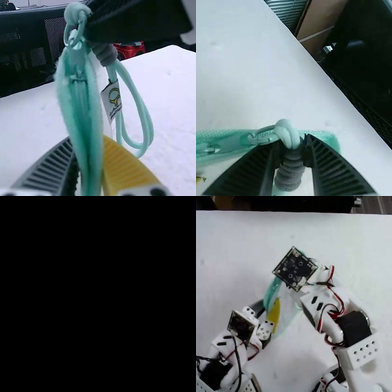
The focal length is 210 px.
Operator: How far does pixel column 206, row 51 sit from pixel column 270, row 54?
A) 0.131 m
B) 0.063 m
Robot: A
Operator: Kindly provide the distance between pixel column 216, row 190 and pixel column 242, row 99.
A) 0.316 m
B) 0.500 m
C) 0.200 m
Robot: A
Operator: Which is further into the scene, pixel column 279, row 182 or pixel column 270, row 54?
A) pixel column 279, row 182
B) pixel column 270, row 54
Robot: B
Operator: From the camera, how far is pixel column 242, row 99?
A) 0.395 m
B) 0.652 m
Robot: A
Operator: is pixel column 264, row 168 behind pixel column 206, row 51 depth-wise
A) Yes
B) No
Robot: B
Operator: Which is farther from the spot the photo was taken from, pixel column 216, row 190 or pixel column 319, row 78?
A) pixel column 319, row 78
B) pixel column 216, row 190
Robot: A
